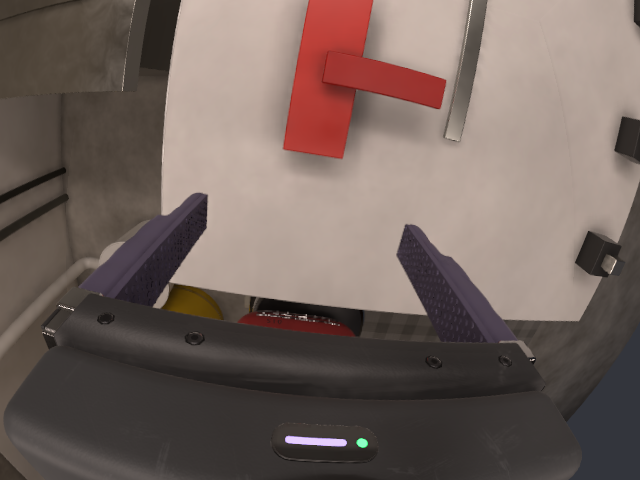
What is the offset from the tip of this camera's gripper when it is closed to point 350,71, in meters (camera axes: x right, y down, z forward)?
(0.041, -0.166, 0.097)

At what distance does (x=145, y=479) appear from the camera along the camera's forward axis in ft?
0.118

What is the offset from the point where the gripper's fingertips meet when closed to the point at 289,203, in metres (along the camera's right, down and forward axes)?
(-0.032, -0.039, 0.223)

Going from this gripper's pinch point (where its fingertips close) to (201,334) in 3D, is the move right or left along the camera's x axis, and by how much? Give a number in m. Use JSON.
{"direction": "left", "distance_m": 0.018}

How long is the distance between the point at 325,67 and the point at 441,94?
0.130m

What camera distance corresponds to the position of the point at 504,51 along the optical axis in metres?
0.346

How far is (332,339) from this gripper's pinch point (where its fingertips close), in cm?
13.5

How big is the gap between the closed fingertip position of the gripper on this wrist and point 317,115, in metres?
0.186

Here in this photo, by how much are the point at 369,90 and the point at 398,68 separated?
41 millimetres

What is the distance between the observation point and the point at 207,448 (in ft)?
0.144

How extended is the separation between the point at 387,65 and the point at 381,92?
3.1 cm

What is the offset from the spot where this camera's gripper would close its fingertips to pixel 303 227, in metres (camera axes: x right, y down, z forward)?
(-0.013, -0.008, 0.238)

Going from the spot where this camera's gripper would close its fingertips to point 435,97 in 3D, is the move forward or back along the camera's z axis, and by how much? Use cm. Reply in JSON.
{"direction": "forward", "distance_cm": 11.0}

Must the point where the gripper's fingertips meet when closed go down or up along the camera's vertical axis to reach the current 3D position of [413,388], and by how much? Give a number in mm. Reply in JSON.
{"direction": "down", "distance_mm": 43}

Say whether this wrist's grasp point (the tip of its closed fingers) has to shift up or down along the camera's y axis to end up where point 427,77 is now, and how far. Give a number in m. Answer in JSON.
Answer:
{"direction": "up", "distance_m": 0.167}

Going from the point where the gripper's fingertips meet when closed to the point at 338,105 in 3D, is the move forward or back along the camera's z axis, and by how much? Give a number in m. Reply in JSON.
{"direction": "forward", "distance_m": 0.130}

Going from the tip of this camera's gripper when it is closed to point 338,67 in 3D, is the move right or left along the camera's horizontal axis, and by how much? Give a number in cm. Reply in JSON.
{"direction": "right", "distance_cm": 2.8}

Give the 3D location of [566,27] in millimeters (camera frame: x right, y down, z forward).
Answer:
(382, -329, 320)

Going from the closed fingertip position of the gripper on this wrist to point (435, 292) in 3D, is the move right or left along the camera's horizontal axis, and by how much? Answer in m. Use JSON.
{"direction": "right", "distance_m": 0.067}

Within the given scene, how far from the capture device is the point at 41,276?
1.230 m
